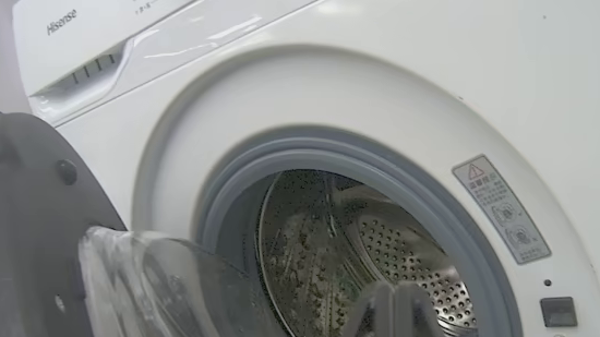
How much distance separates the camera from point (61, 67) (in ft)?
1.869

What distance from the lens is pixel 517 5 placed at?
297 millimetres

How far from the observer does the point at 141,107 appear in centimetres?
51.0

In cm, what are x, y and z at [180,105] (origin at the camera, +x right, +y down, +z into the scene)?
(-10.3, -5.4, 48.9)

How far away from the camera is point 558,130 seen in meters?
0.297

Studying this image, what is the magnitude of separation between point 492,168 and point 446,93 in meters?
0.059

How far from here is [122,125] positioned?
0.532 m

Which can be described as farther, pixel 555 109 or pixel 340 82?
pixel 340 82

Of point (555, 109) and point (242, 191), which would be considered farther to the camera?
point (242, 191)

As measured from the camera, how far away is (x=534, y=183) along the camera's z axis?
325 millimetres

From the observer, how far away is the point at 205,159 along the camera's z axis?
0.502m

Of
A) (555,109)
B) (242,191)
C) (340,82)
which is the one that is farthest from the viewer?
(242,191)

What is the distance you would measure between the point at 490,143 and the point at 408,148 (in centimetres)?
6.1

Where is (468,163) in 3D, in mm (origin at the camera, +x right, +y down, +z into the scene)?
(113, -4, 352)

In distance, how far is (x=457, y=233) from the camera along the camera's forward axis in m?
0.369

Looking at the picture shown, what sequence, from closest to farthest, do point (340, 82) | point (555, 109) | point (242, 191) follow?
point (555, 109)
point (340, 82)
point (242, 191)

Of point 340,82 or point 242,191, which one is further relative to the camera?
point 242,191

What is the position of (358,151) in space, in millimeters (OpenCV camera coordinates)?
(43, -13, 400)

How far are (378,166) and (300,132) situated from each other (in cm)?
7.4

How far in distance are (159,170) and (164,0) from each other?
6.27 inches

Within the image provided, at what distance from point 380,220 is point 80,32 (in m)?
0.449

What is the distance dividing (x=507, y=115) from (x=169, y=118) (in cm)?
30.5

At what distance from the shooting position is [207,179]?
51.0 centimetres
